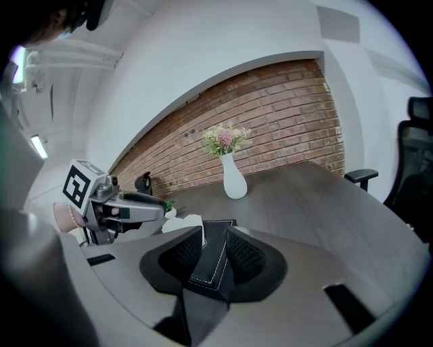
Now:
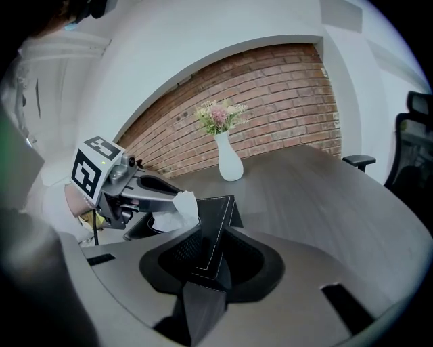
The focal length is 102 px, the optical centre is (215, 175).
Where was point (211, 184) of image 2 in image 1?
[216, 200]
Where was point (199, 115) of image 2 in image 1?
[206, 137]
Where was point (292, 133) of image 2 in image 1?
[295, 149]
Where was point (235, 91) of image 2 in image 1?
[240, 110]
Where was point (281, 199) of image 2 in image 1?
[281, 220]
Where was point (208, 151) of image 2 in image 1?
[213, 167]
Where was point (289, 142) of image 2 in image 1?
[293, 159]
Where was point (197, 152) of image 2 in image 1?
[203, 168]
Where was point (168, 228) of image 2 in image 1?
hidden
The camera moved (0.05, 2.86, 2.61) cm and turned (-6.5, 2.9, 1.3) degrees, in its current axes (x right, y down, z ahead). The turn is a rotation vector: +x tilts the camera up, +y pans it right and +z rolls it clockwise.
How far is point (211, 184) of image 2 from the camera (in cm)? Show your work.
Same point in image 1: (216, 200)
Lens distortion: small
With the camera's turn undone = (216, 200) rotated by (6.5, -2.9, -1.3) degrees = (211, 188)
Disparity in y = 188 − 184 = 4 px, too small to triangulate
Estimated depth ≈ 50.1 cm
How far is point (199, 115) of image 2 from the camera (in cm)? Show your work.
Same point in image 1: (206, 137)
Lens distortion: too large to triangulate
Estimated depth ≈ 34.0 cm
